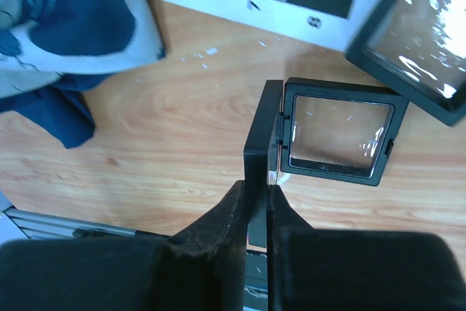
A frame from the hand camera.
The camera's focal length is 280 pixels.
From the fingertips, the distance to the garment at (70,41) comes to 14 centimetres.
